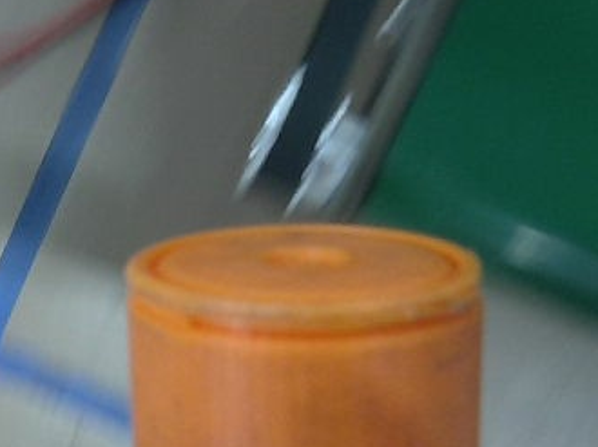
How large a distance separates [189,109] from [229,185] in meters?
0.03

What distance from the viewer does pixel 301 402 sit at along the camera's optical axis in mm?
96

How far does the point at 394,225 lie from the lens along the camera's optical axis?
0.634 ft

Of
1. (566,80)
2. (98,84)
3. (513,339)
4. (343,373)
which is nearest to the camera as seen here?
(343,373)

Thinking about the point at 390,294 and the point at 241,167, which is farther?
the point at 241,167

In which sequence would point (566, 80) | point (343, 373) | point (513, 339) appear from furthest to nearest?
point (513, 339) > point (566, 80) > point (343, 373)

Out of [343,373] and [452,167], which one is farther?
[452,167]

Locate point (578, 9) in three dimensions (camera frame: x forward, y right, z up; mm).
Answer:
(190, 61, 47)

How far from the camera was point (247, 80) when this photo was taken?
0.842ft

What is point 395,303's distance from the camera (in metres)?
0.10

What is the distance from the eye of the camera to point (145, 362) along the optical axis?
105mm

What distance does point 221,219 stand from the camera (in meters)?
0.26

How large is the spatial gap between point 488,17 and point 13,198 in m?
0.15

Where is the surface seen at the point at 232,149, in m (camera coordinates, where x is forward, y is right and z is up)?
(0.259, -0.020, 0.023)

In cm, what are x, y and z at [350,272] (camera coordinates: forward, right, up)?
(11.4, 0.7, -0.7)

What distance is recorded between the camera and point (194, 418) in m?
0.10

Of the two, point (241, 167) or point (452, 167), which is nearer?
point (452, 167)

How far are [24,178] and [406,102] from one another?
128mm

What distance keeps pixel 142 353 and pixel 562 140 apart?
0.12 m

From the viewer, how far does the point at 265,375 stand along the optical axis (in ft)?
0.31

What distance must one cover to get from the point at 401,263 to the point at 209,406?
3.9cm

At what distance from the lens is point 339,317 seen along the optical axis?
0.315ft

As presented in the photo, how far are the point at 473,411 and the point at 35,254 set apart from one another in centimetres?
18.0
